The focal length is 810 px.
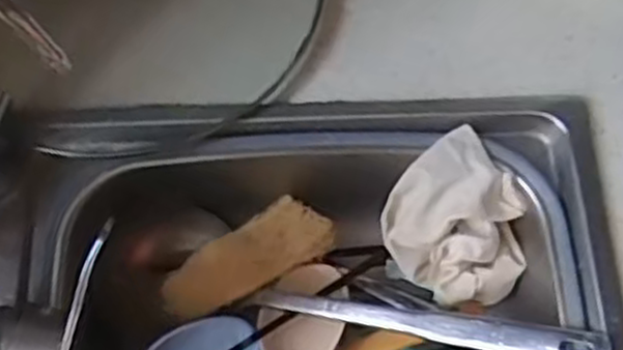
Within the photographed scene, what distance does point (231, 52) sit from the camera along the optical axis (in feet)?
2.025

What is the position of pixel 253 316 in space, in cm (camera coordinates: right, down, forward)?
(-4.3, 10.4, 59.2)

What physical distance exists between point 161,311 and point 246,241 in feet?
0.280

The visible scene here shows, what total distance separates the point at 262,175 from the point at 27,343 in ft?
0.691

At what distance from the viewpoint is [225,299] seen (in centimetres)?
59.0

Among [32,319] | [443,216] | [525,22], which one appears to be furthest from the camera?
[525,22]

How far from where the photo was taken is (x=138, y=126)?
0.554 m

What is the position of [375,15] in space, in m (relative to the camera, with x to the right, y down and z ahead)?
(0.048, -0.120, 0.607)

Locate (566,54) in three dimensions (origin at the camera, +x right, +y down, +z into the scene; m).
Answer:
(0.189, -0.090, 0.604)

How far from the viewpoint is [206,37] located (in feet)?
2.023

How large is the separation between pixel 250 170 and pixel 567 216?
22.2 cm

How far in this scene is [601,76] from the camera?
1.963ft

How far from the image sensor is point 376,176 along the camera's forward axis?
1.929ft

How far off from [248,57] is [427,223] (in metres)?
0.186

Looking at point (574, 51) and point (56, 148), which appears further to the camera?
point (574, 51)

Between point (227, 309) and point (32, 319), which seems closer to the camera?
point (32, 319)

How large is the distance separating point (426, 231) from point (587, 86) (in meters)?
0.163

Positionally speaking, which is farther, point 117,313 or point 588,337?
point 117,313

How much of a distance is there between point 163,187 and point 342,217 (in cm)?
14.0

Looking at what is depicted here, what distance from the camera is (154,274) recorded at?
0.604m

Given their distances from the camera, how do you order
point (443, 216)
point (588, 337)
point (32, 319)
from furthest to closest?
point (443, 216)
point (588, 337)
point (32, 319)

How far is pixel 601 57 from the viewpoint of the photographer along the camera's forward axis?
0.606 m

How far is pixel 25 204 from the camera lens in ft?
1.757
